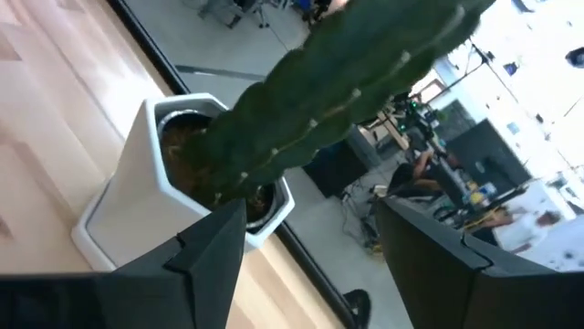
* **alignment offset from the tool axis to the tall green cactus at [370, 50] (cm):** right: 3.4, up: 5.6
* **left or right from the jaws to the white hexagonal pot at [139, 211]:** left
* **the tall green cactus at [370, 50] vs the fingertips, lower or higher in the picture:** higher
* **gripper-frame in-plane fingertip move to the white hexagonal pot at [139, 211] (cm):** left: 11.0, down: 4.2
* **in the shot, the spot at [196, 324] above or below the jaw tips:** below
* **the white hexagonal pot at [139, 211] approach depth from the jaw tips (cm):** 7.4
